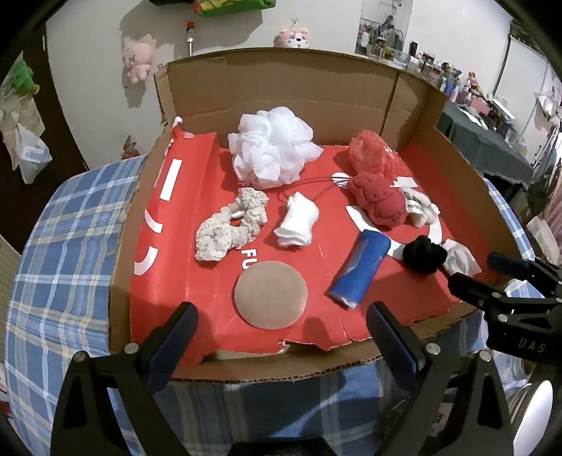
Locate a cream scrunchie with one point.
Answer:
(232, 225)

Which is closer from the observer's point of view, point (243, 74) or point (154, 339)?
point (154, 339)

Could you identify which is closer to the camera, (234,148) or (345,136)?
(234,148)

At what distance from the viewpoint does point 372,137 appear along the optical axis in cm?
22.0

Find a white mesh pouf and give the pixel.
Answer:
(272,147)

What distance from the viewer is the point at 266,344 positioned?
0.456ft

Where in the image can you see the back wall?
(87,76)

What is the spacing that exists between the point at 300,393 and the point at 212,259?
11.5 centimetres

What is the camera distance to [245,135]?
7.52 inches

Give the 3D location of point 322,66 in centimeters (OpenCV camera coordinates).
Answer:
(4.7, -20.3, 18.2)

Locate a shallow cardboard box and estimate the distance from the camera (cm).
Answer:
[281, 81], 19.5 cm

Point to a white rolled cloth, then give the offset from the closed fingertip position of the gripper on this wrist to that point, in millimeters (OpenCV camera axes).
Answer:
[297,221], offset (13, -53, 46)

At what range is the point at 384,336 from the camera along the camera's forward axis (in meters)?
0.081

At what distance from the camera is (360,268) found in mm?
162

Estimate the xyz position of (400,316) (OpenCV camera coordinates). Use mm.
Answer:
(101, 62, 156)

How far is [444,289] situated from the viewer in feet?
0.560

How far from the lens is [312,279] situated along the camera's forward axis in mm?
173

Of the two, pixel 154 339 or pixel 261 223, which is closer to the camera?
pixel 154 339

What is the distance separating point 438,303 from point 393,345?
13.9 centimetres

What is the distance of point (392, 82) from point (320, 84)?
0.331ft

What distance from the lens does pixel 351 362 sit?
0.106 metres

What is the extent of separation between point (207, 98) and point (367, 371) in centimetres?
30.9
